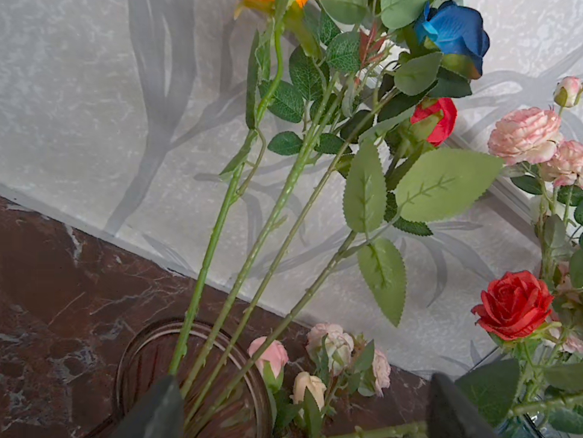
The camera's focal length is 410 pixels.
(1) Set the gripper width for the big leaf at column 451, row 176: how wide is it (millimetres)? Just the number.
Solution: 58
